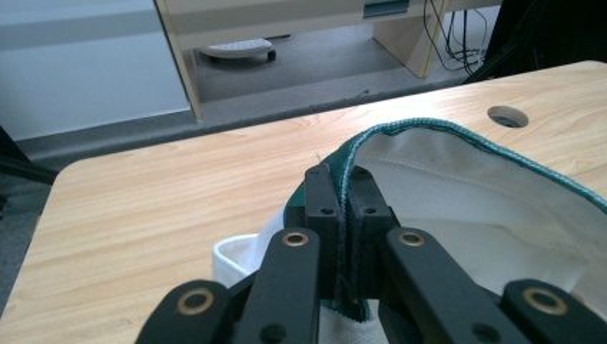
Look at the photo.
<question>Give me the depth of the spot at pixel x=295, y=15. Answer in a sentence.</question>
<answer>The spot at pixel x=295, y=15 lies at roughly 125.2 centimetres from the camera.</answer>
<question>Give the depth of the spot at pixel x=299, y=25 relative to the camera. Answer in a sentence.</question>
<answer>The spot at pixel x=299, y=25 appears at a camera distance of 128.5 centimetres.</answer>
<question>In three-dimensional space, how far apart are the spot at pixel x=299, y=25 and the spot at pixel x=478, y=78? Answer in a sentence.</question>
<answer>distance from the spot at pixel x=299, y=25 to the spot at pixel x=478, y=78 is roughly 81.1 centimetres</answer>
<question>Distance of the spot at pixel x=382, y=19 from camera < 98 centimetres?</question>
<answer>no</answer>
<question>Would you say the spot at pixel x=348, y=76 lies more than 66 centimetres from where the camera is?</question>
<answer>yes</answer>
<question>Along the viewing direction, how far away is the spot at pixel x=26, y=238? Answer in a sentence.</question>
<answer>The spot at pixel x=26, y=238 is at a depth of 100.5 centimetres.</answer>
